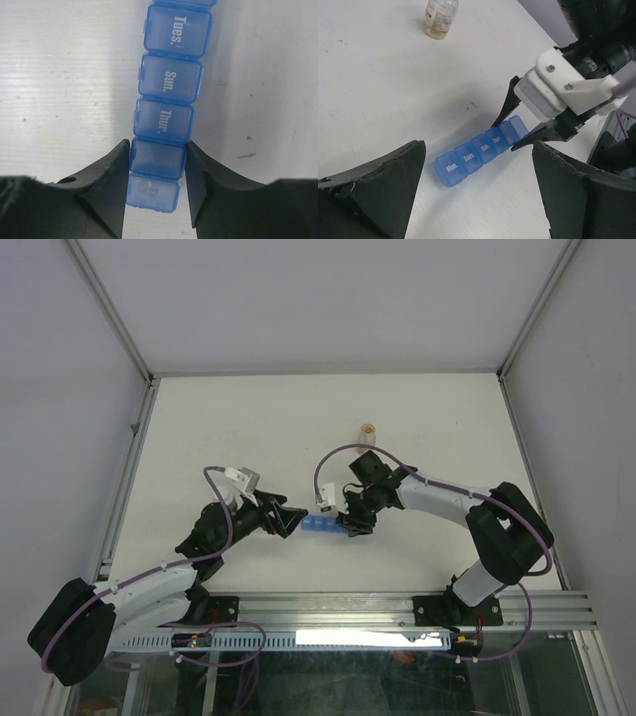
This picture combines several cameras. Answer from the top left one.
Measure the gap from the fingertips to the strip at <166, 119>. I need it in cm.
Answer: 2.8 centimeters.
